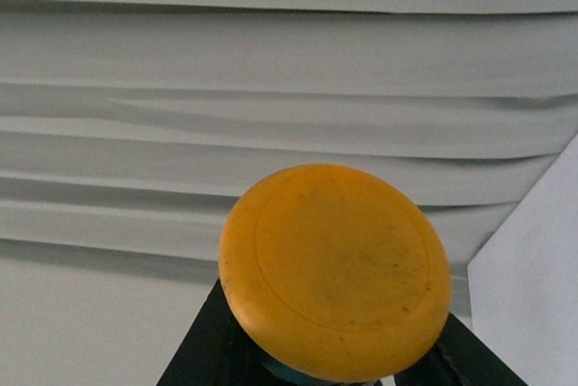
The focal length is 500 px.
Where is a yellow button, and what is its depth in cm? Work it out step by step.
Pixel: (336, 279)
Edge pixels: (220, 273), (449, 273)
Apparent span = 449 − 220 = 229 px
Real span ≈ 3.5 cm
Distance from the camera = focal length × real span / apparent span = 500 × 3.5 / 229 = 7.6 cm
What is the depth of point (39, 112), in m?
0.562
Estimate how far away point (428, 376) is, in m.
0.075
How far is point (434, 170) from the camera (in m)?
0.625
